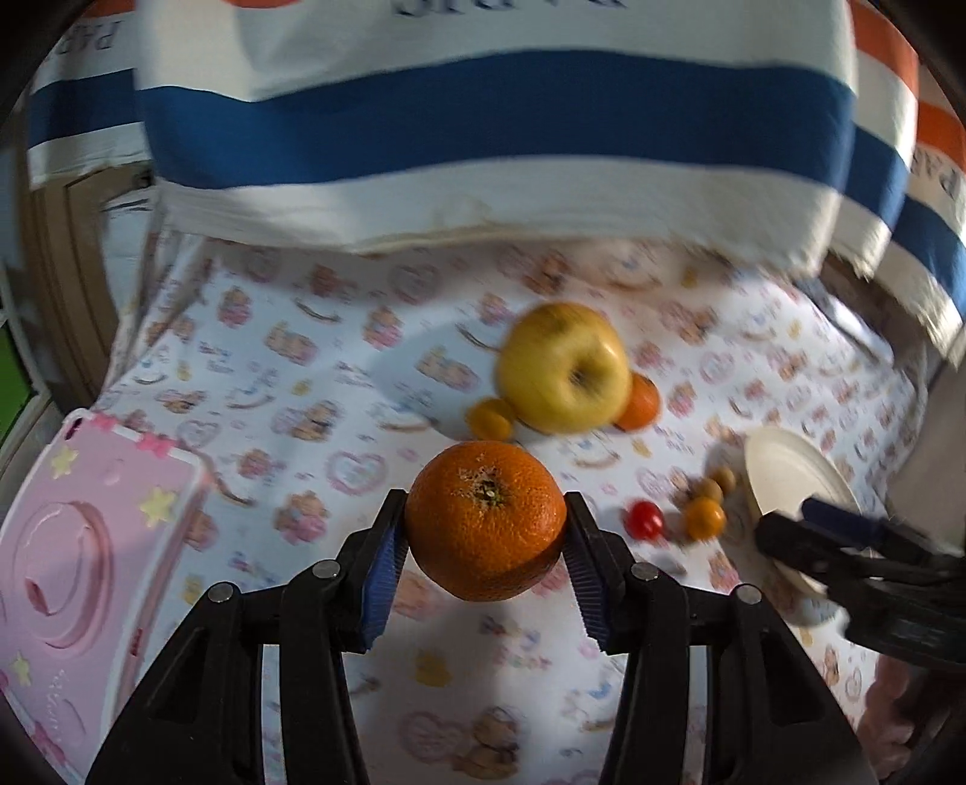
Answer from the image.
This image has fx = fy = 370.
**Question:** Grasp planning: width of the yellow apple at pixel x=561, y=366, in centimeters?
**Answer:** Close to 8.4cm.

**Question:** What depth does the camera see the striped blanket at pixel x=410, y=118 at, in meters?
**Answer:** Around 0.145m.

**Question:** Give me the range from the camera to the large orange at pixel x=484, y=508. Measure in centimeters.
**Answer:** About 9.5cm.

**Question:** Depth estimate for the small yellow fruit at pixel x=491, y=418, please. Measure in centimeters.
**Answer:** 23.1cm, roughly.

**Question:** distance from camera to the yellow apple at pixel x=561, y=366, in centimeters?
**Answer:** It's 21.0cm away.

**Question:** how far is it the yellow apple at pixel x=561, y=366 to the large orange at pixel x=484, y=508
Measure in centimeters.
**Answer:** ~13.3cm

